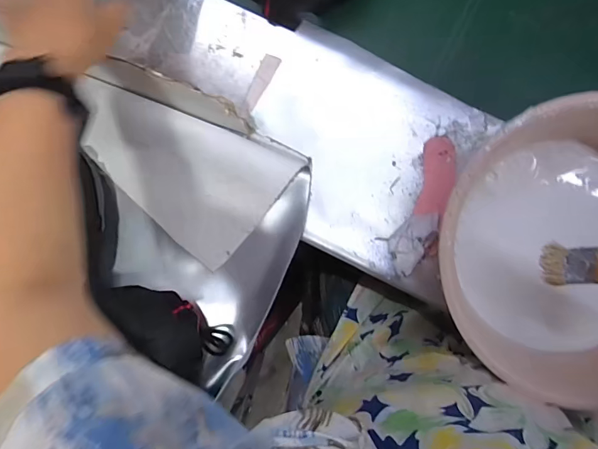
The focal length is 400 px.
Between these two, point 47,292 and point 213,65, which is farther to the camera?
point 213,65

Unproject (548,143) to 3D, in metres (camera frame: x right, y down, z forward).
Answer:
(0.283, -0.093, 0.419)

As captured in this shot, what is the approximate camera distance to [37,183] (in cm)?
32.2

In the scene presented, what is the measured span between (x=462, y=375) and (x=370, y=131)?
310 mm

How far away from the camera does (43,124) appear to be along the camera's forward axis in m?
0.34

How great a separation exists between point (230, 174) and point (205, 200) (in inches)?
1.87

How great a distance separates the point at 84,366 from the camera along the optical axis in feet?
0.79

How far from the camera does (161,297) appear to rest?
50.9 centimetres

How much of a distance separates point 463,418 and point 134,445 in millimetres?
219

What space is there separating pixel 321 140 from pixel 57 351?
371 millimetres

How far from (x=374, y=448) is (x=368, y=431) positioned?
0.02 metres

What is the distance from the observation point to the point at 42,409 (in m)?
0.22

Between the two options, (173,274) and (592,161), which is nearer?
(592,161)

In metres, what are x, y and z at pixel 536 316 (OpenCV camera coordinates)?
(0.287, 0.112, 0.447)

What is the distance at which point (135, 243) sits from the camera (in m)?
0.56

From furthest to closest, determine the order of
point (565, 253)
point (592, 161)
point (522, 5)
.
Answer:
point (522, 5)
point (592, 161)
point (565, 253)

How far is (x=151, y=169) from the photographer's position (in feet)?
1.78

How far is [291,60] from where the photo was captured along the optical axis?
52.6cm

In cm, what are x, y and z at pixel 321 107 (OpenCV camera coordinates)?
(3.2, -15.1, 52.0)

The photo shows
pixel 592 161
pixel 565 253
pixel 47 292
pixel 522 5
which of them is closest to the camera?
pixel 47 292

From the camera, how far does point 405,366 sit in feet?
1.40

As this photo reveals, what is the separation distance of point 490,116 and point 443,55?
110mm

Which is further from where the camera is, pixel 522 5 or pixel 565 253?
pixel 522 5
